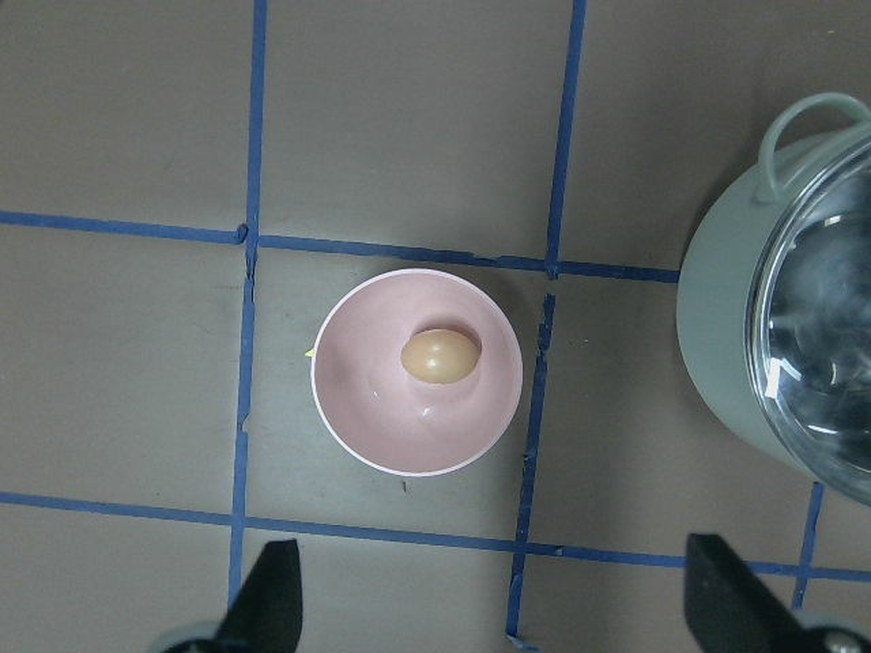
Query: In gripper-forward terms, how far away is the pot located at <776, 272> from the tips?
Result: 8.5in
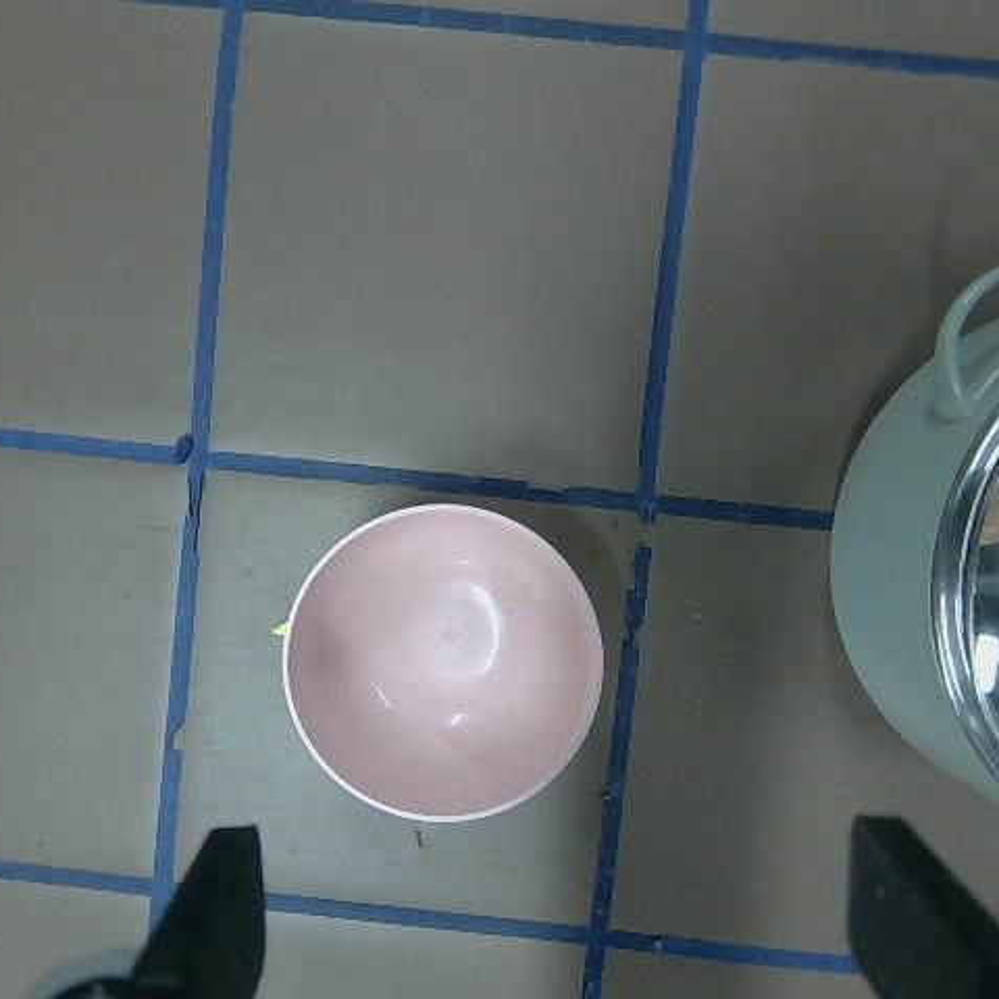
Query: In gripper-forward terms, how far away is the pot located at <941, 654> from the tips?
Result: 8.8in
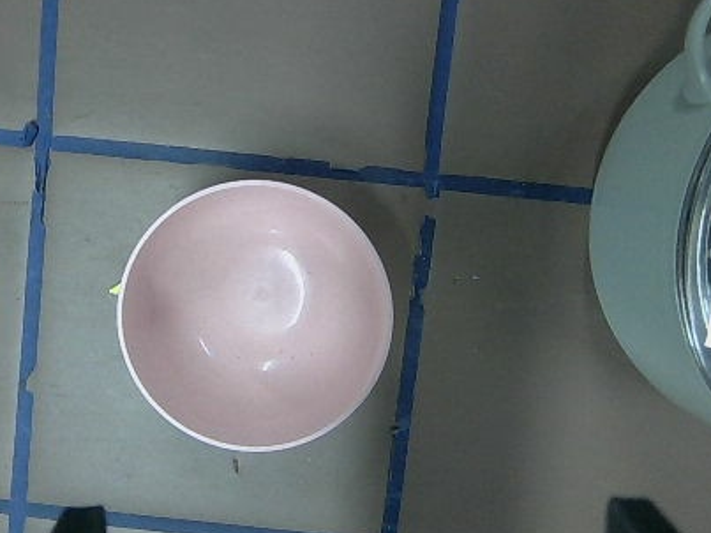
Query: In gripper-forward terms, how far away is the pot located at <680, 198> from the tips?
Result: 8.8in
